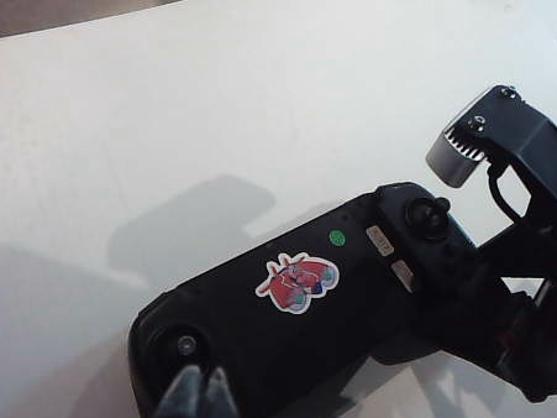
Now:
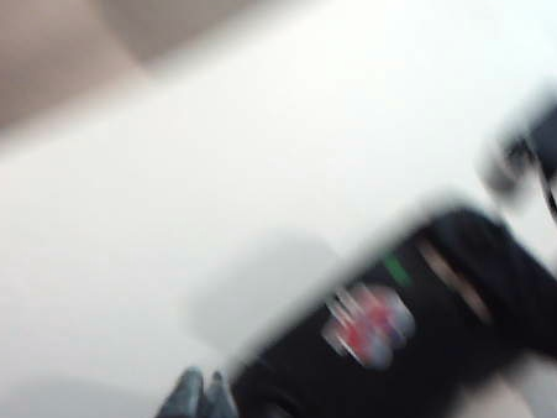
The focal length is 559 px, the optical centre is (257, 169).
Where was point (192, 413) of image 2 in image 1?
on the gripper
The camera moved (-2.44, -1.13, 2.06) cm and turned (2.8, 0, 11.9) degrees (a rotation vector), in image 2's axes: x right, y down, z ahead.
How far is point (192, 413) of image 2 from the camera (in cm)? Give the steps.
In image 1: it moves with the camera, so can't triangulate
Depth by eye ≈ 8.8 cm
